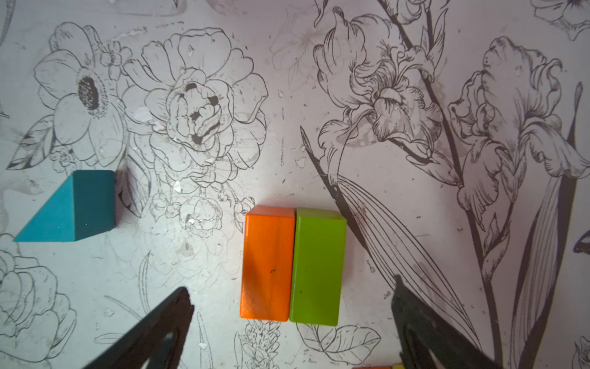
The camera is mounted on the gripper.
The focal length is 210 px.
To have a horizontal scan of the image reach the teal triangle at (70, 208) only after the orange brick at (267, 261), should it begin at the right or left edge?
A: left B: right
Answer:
B: right
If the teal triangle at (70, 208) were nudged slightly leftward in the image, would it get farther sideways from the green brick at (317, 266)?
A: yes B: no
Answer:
A: yes
